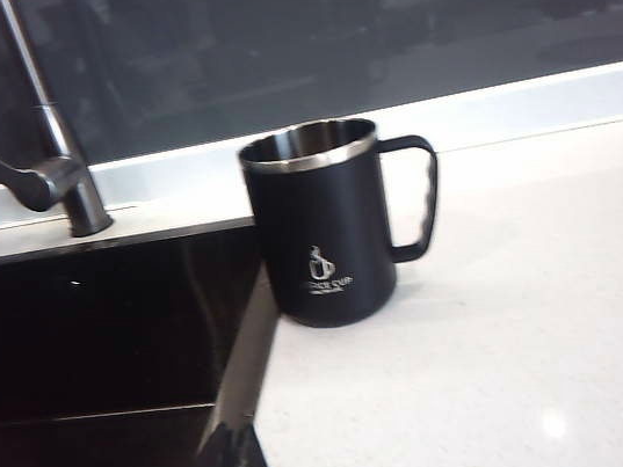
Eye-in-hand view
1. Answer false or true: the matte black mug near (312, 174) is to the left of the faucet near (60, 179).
false
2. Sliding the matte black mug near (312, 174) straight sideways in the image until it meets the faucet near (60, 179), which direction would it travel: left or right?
left
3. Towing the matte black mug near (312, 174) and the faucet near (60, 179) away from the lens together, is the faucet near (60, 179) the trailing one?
no
